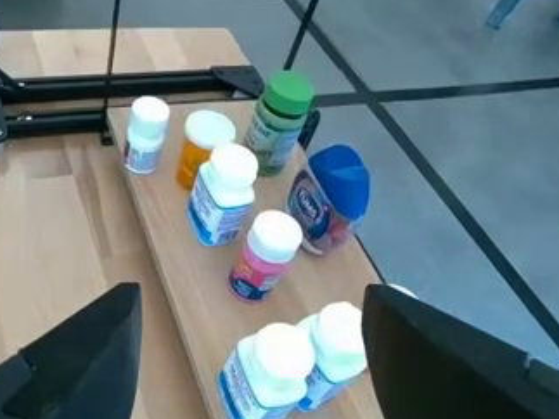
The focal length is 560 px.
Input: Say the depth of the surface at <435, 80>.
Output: About 268.7 cm
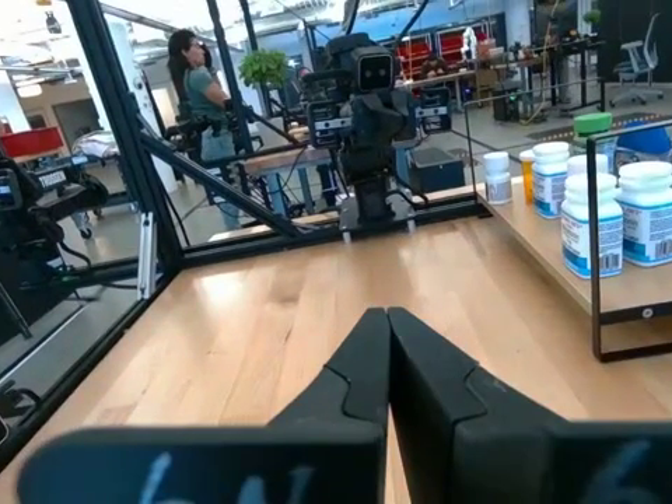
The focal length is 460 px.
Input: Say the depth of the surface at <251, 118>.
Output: About 242.3 cm
